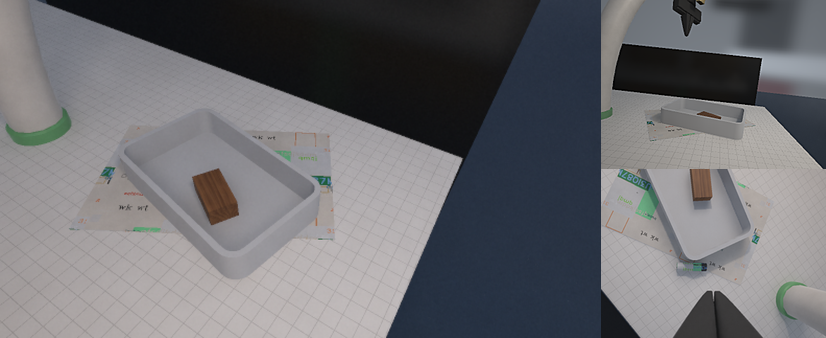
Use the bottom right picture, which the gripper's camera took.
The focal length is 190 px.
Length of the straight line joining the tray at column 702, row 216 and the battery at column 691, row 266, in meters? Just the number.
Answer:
0.117
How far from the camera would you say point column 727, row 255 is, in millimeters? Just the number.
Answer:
441
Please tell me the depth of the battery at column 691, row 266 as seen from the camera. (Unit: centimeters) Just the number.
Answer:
40.2
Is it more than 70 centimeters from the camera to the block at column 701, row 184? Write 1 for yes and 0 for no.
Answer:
0
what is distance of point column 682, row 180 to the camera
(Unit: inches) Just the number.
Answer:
16.3
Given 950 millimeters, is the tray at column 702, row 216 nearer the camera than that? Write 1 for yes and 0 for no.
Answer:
1
